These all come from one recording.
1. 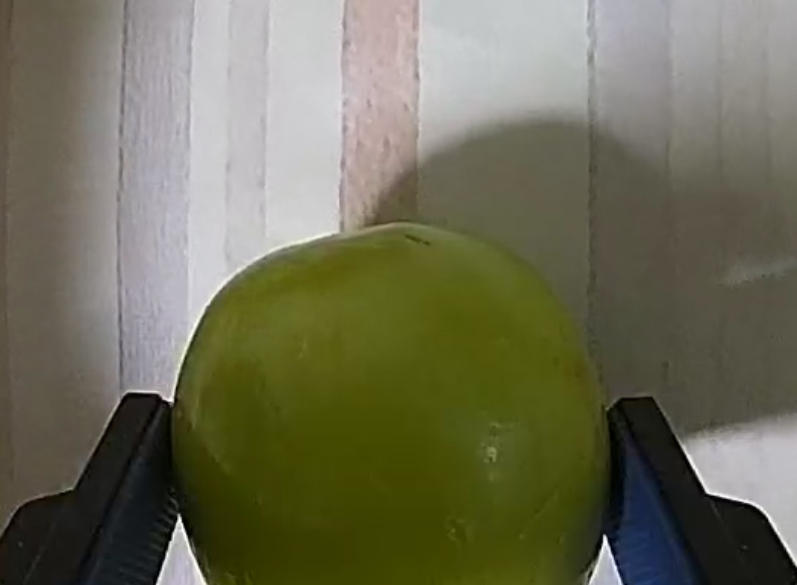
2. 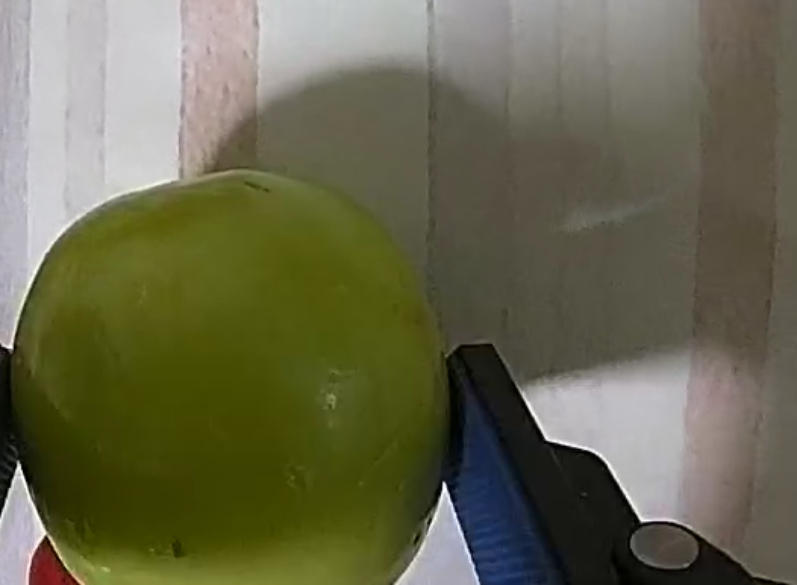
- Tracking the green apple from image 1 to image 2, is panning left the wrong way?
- No
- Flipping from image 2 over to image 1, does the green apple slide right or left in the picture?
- Right
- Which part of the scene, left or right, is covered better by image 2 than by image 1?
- Right
